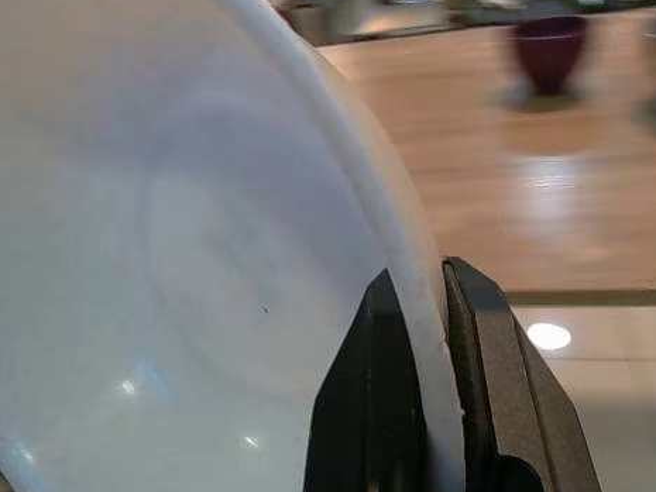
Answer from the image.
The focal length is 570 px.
Which is nearer to us in this shot, the surface at [380, 343] or the surface at [98, 230]? -> The surface at [380, 343]
Does the surface at [243, 444] appear closer to the camera than the surface at [421, 327] in this picture? -> No
How far into the scene is the surface at [264, 436], counting from the camera? (Unit: inches) -> About 6.0 inches
distance camera the surface at [449, 354]
(Unit: inches) -> About 2.8 inches
i need the depth for the surface at [30, 350]
(Unit: inches) -> About 6.5 inches
Estimate the distance that separates the surface at [421, 327] and the surface at [98, 230]. (Unit: inches) -> About 4.6 inches
Now find how far the surface at [30, 350] is from the surface at [449, 354]. (Unit: inches) -> About 5.4 inches
